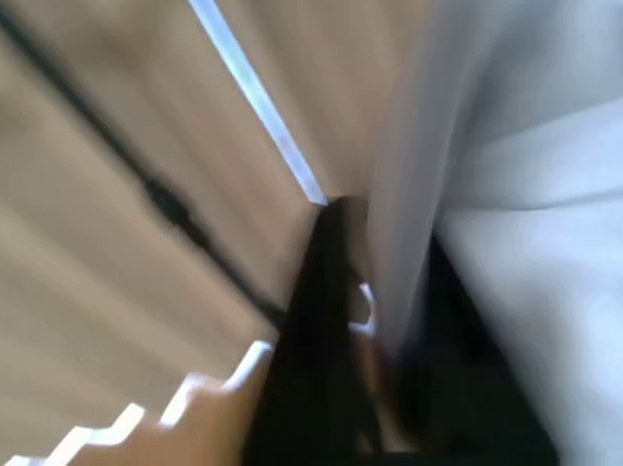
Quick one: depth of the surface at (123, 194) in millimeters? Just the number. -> 669
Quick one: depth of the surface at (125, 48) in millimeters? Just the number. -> 550
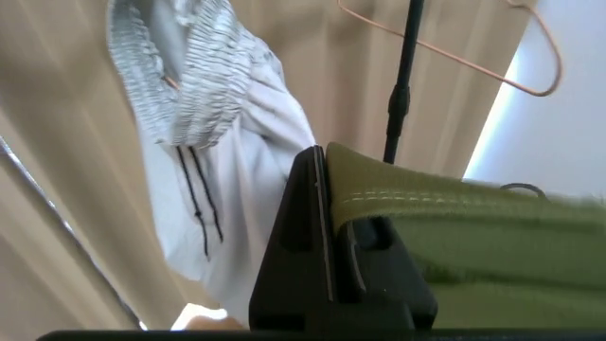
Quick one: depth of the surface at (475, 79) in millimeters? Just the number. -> 885
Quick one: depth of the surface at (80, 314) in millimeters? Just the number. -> 677
